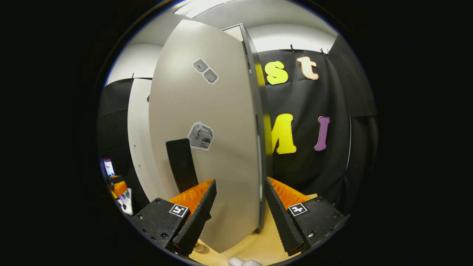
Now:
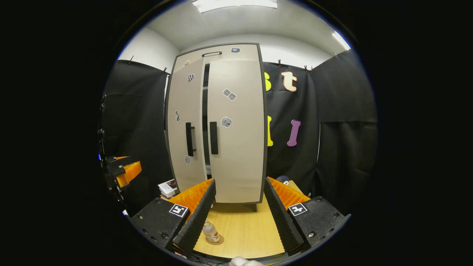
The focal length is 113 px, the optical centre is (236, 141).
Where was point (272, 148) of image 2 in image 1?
[295, 155]
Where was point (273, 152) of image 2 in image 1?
[297, 159]
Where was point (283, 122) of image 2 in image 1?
[308, 120]
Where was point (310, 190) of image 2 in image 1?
[334, 200]
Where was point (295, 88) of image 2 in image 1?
[316, 76]
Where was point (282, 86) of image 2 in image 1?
[301, 75]
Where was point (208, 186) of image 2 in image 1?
on the gripper
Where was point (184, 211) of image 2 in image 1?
on the gripper
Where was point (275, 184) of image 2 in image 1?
on the gripper
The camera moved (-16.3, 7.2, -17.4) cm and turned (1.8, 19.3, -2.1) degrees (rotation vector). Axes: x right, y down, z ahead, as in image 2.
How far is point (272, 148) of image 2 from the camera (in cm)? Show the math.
Same point in image 1: (295, 155)
Lens distortion: too large to triangulate
Depth ~ 102.2 cm
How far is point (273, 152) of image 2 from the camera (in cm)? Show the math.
Same point in image 1: (297, 159)
Lens distortion: too large to triangulate
Depth ~ 102.9 cm
